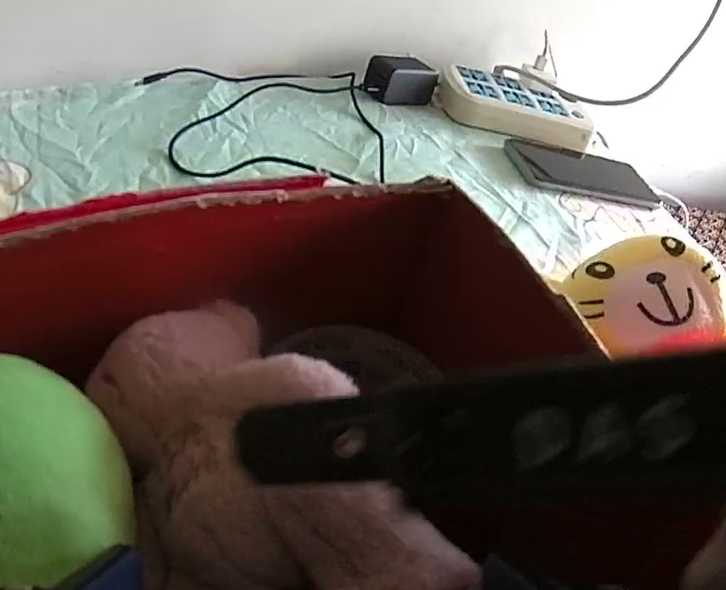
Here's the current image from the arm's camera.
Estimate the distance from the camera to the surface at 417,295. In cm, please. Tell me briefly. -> Close to 26.7 centimeters.
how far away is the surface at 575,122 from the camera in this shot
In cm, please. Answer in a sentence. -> The camera is 62.8 centimeters from the surface at 575,122.
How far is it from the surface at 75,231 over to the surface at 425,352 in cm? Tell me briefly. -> Close to 15.3 centimeters.
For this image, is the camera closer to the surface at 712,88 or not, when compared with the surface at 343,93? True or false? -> false
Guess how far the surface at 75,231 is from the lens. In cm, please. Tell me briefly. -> 17.7 centimeters.
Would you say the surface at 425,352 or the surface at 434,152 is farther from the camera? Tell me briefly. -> The surface at 434,152, by depth.
